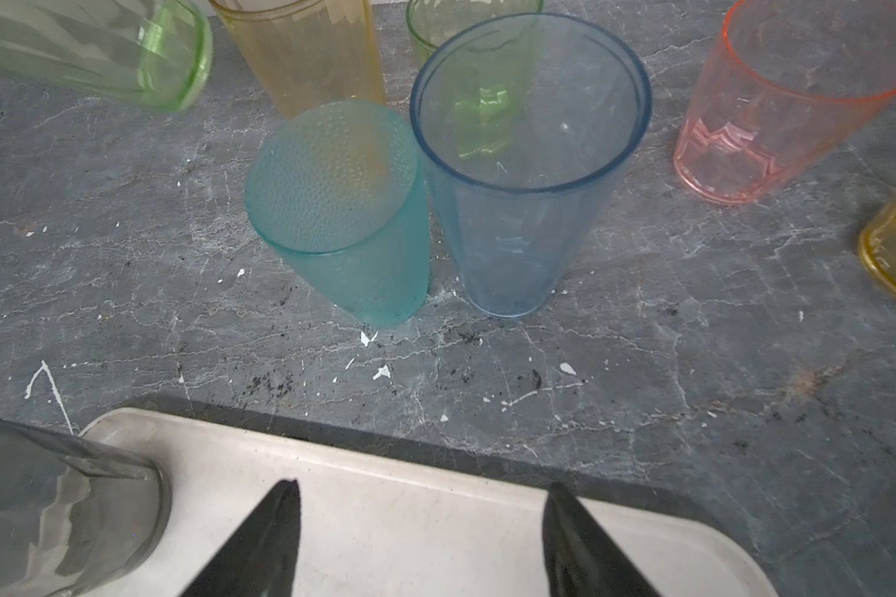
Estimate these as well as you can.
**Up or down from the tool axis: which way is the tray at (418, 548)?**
down

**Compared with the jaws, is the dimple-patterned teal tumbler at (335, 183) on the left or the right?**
left

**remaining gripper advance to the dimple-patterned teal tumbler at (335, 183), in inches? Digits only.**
4.3

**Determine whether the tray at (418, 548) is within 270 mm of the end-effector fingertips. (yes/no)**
Yes

